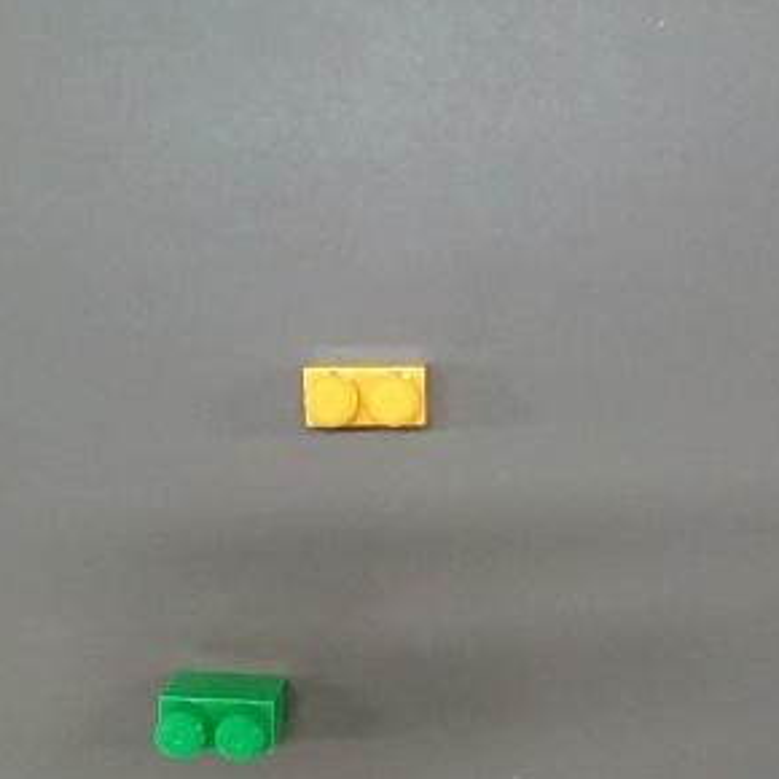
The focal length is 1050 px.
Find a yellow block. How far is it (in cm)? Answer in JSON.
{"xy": [345, 396], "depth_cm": 53.0}
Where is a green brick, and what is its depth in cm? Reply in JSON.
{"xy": [226, 713], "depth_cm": 56.7}
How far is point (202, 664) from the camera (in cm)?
60.3
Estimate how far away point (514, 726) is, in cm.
62.0
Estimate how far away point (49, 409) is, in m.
0.57
